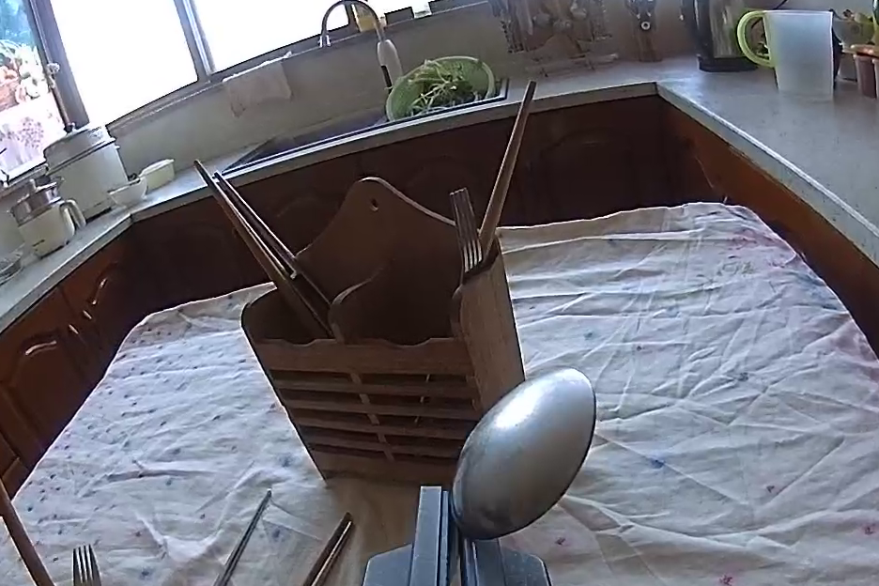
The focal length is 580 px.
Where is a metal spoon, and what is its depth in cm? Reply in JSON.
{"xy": [526, 466], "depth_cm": 9.8}
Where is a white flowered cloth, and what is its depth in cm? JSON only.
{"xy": [763, 461], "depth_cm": 30.7}
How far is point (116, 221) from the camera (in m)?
1.428
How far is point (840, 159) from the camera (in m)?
0.533
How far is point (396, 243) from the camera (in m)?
0.341
